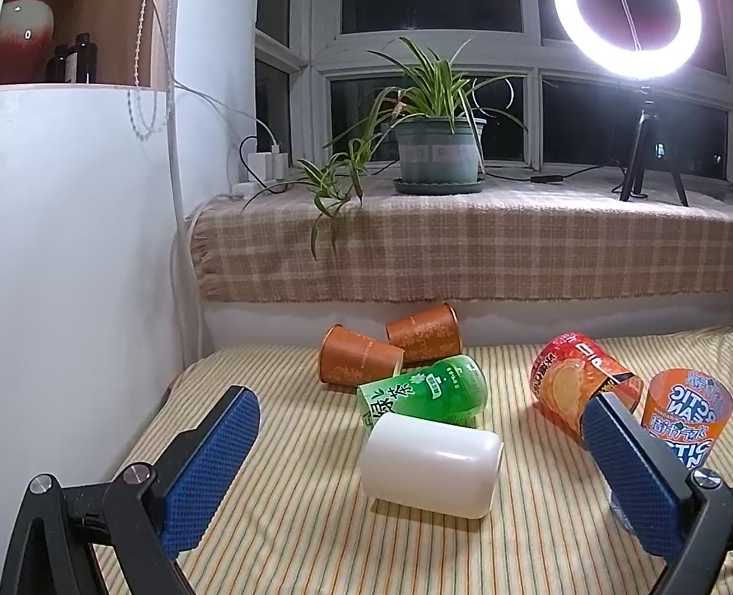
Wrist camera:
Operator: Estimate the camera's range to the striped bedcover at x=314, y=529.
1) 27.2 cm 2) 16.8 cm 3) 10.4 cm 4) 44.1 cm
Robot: 1)
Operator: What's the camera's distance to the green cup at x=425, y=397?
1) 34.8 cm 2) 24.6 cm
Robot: 1)
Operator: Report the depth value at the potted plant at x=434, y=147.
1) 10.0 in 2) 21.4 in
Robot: 2)
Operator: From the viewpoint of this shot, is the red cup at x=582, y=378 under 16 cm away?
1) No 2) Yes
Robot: 1)
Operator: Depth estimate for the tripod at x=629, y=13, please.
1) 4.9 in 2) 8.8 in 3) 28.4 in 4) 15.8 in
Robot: 4)
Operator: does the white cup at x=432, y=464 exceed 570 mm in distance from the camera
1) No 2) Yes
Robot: 1)
